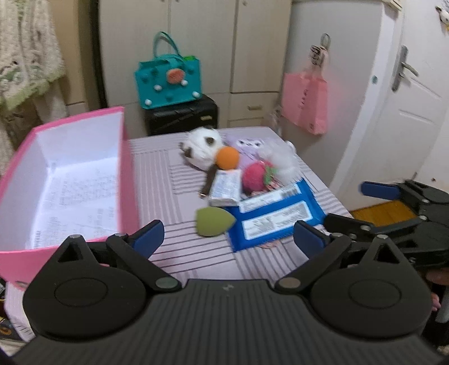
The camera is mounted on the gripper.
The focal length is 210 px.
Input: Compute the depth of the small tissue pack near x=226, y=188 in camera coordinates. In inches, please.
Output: 12.7 inches
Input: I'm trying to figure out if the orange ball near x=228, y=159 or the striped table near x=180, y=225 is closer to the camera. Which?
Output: the striped table
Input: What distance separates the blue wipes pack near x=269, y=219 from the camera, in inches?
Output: 10.8 inches
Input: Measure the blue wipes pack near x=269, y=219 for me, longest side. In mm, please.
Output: 131 millimeters
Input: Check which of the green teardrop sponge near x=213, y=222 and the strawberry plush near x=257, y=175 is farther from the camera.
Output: the strawberry plush
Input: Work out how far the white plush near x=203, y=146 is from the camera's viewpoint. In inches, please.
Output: 14.0 inches
